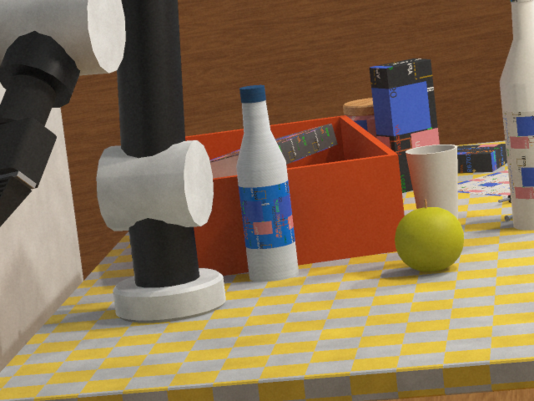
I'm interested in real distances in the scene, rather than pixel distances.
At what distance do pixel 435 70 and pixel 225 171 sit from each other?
2916mm

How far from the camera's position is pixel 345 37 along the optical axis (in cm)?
555.3

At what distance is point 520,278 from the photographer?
8.004 ft

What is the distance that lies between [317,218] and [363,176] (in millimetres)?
76

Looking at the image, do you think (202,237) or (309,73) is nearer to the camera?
(202,237)

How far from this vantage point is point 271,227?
256.8 cm

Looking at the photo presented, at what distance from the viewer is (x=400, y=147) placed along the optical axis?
3.047 meters

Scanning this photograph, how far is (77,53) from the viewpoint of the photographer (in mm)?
2070

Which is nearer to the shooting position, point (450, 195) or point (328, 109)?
point (450, 195)

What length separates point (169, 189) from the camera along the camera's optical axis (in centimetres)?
240.9

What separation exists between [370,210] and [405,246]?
0.520 ft

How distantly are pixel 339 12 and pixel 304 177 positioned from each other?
115.79 inches

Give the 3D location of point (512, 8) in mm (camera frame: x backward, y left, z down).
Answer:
(-2676, -305, -238)

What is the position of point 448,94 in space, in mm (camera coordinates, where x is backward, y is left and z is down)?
(-5700, -480, -279)

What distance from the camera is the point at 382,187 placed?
8.694ft

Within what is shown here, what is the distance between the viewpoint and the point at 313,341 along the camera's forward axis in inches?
89.12

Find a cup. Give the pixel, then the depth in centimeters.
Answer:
(435, 176), 268.7 centimeters

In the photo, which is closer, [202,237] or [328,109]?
[202,237]
